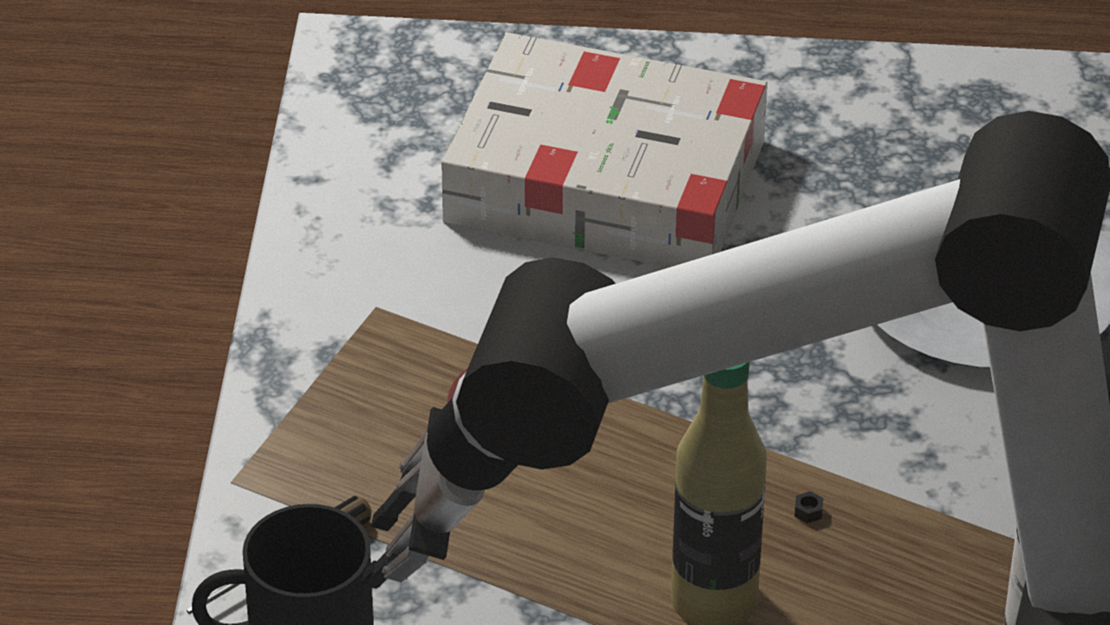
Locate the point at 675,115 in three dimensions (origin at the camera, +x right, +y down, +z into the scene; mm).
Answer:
(93, -152, 2718)

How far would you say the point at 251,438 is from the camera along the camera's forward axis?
2544 mm

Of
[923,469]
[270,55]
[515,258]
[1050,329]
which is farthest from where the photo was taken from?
[270,55]

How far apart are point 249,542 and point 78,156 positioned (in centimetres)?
176.8

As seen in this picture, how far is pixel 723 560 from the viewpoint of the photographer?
236.2cm

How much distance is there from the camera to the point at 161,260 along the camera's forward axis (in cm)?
391.9

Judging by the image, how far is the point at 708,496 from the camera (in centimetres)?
232.3

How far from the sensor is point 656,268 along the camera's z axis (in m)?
2.680

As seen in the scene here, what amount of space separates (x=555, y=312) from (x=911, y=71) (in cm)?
89.9

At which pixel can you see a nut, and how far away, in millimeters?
(808,501), 2492 millimeters

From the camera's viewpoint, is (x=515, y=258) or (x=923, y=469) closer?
(x=923, y=469)

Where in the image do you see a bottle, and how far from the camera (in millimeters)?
[719,506], 2327 millimeters

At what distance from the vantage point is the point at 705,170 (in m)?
2.669

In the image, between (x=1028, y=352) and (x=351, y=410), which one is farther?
(x=351, y=410)

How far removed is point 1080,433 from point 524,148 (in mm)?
758

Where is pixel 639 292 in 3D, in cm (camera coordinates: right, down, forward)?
(4.8, -1.2, 201.5)

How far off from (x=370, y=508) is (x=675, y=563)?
227 mm

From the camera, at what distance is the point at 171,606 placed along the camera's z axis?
3539 millimetres

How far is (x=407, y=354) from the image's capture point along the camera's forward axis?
260.8cm
